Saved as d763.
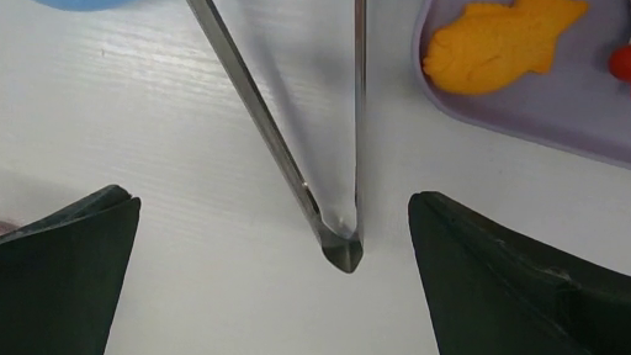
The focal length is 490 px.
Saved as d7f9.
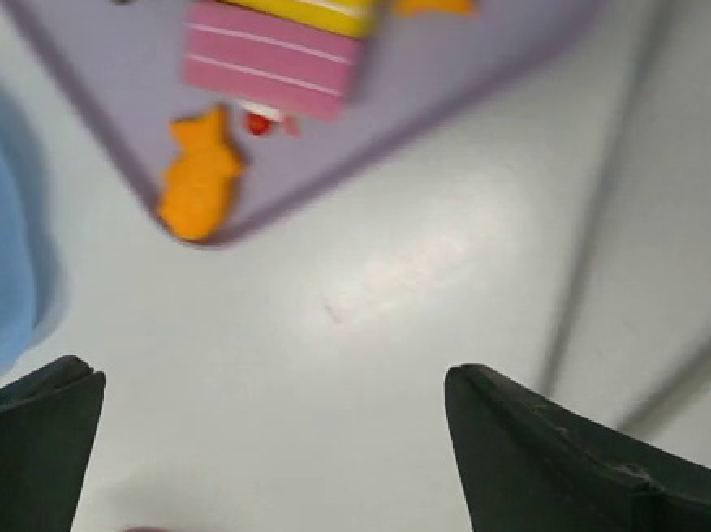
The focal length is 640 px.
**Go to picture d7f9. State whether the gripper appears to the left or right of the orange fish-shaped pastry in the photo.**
right

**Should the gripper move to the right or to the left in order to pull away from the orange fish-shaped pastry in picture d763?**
left

